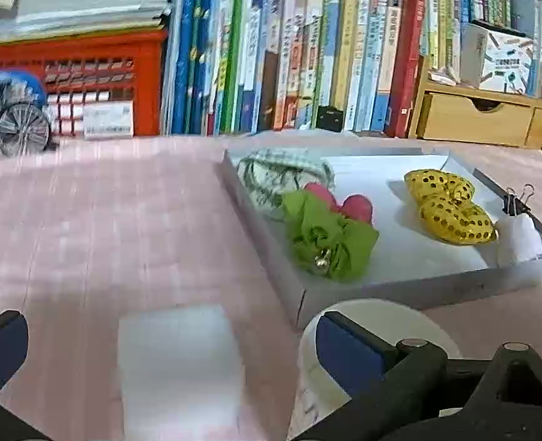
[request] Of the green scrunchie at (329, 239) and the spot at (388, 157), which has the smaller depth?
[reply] the green scrunchie at (329, 239)
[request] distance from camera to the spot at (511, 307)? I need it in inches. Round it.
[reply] around 15 in
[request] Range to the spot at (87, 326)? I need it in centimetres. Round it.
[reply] around 29 cm
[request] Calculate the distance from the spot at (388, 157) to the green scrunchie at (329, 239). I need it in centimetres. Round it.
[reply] around 24 cm
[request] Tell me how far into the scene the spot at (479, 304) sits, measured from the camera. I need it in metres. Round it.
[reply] around 0.37 m
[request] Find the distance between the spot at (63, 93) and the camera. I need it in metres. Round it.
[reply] around 0.49 m
